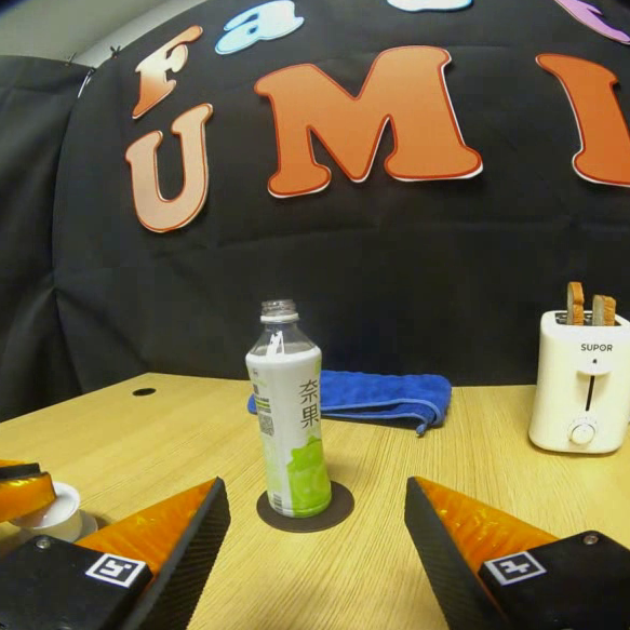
Operator: Grasp planning: width of the bottle, in cm?
Robot: 4.7
Operator: Work out which of the folded blue towel and the coaster is closer to the camera.
Robot: coaster
Operator: How far away from the viewer does the white toaster sit, in cm?
Robot: 25.8
Operator: Camera-to-bottle range, in cm?
Robot: 24.1
